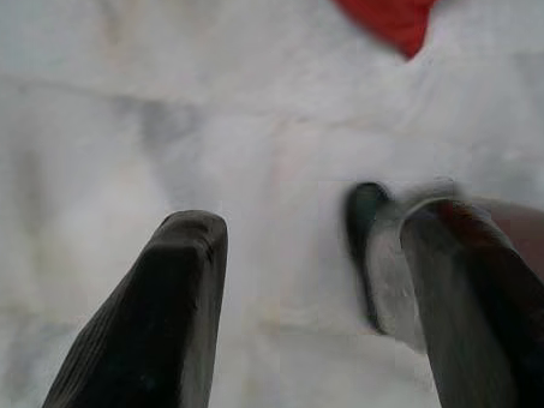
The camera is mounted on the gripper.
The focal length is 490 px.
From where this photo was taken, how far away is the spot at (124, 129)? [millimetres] about 642mm
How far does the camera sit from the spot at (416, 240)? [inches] about 3.9in
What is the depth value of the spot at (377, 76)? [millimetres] about 600mm
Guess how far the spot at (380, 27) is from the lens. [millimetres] about 559mm
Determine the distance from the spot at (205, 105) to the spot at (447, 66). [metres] about 0.305m
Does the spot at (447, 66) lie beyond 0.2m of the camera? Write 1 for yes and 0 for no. 1
